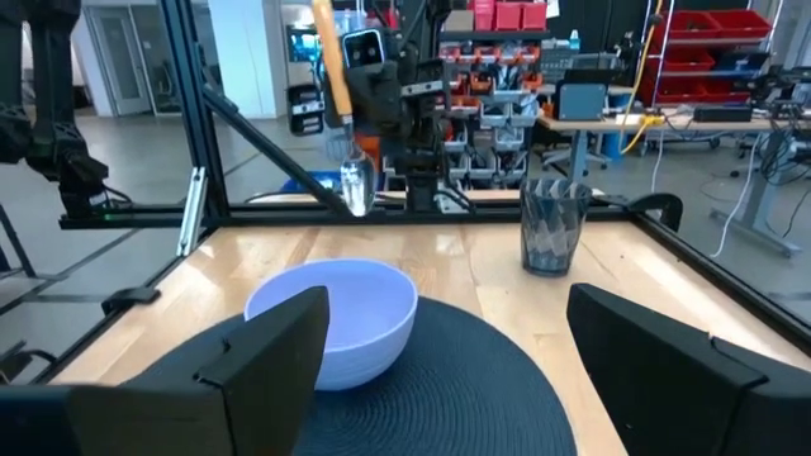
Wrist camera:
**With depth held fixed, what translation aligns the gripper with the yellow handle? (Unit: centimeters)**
7.5 to the left, 3.8 up

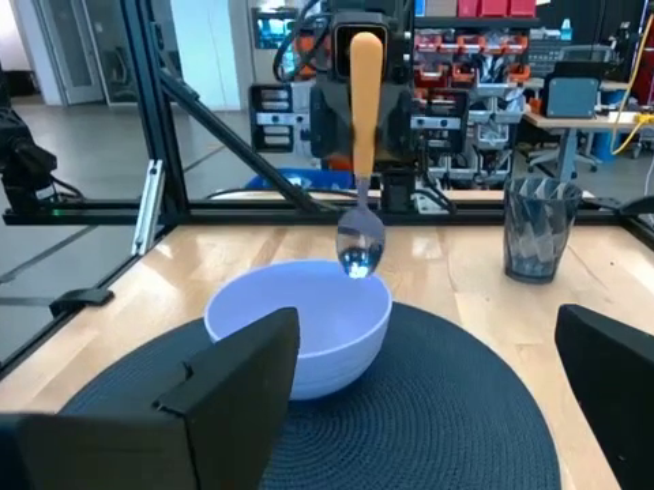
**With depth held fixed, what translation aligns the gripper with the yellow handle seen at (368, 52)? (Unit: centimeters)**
2.0 to the left, 7.3 up

